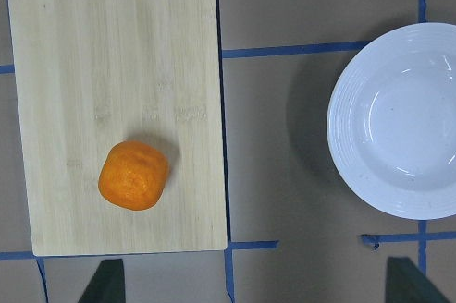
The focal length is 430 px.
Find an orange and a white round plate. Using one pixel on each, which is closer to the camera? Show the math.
Orange: at (134, 174), depth ≈ 44.9 cm
White round plate: at (420, 117), depth ≈ 50.5 cm
Comparison: 44.9 < 50.5
Closer: orange
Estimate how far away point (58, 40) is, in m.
0.500
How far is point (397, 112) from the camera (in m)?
0.504
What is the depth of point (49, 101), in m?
0.511
